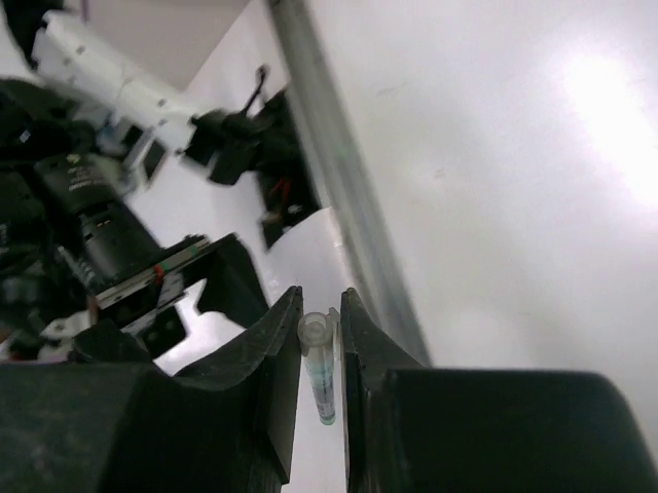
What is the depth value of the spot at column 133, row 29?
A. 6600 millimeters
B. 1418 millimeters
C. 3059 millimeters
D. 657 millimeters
D
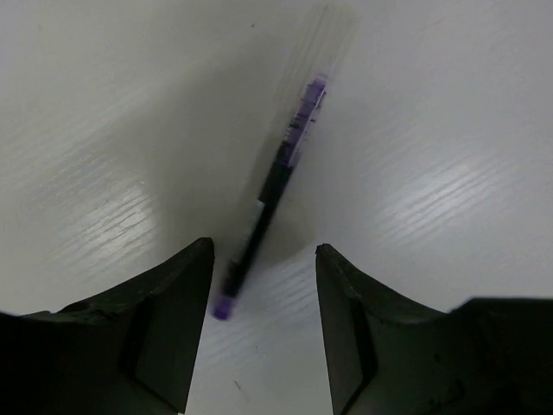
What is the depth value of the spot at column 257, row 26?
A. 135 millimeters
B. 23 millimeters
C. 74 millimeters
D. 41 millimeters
A
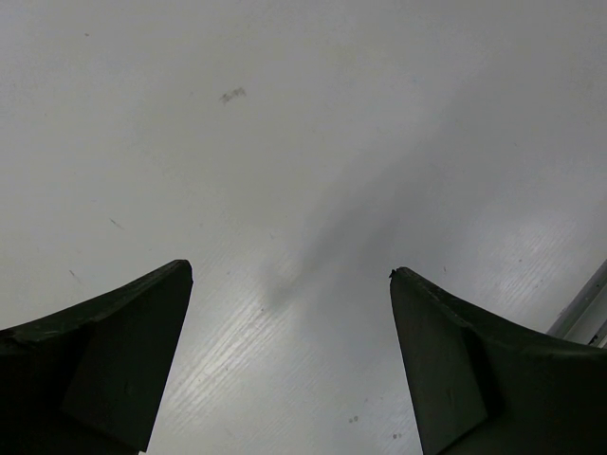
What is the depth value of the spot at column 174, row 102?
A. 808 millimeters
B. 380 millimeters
B
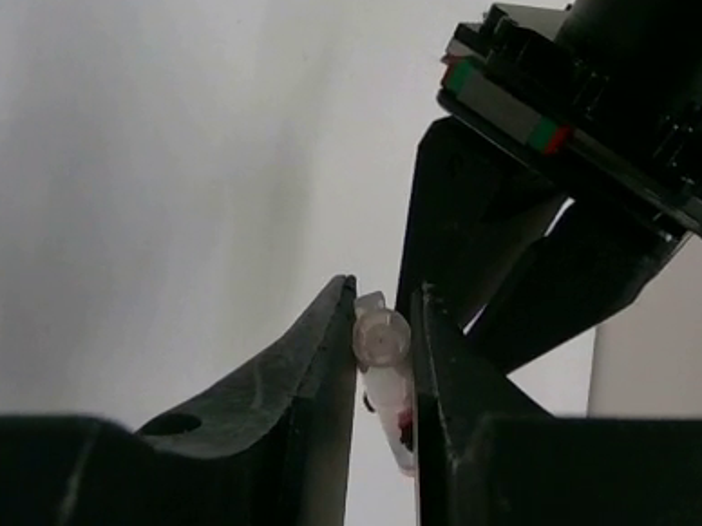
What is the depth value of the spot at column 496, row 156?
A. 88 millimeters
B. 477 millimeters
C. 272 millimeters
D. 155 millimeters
D
